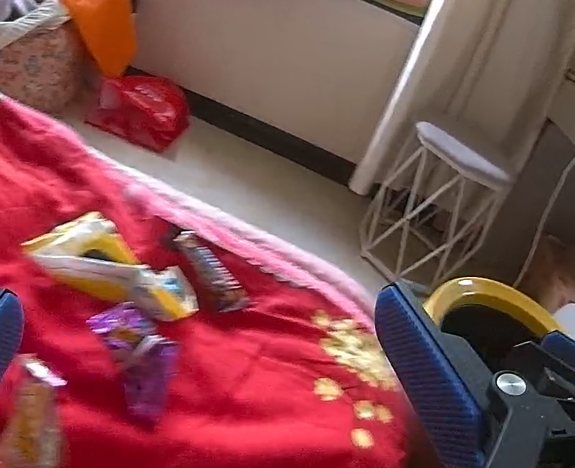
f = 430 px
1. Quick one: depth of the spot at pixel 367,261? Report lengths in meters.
1.286
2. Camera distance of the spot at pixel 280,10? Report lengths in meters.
1.292
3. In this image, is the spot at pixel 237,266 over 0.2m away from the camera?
yes
